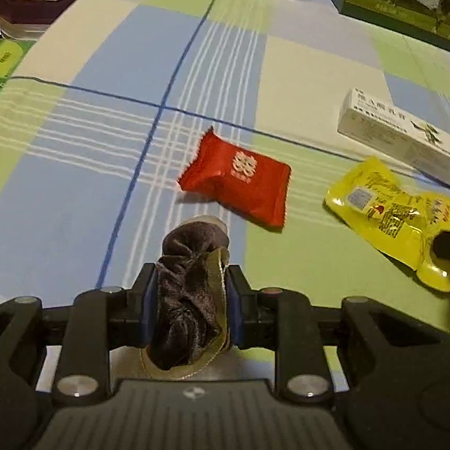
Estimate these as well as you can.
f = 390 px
If the yellow packet at (399, 216) were picked up and set down at the red packet at (235, 179), it would have traveled across the image to the left.
With respect to the yellow packet at (399, 216), the dark velvet scrunchie is positioned to the left in the frame.
depth from camera, the yellow packet at (399, 216) vs the dark velvet scrunchie: farther
Sliding the yellow packet at (399, 216) over to the dark velvet scrunchie would move it in the image in this vertical direction: down.
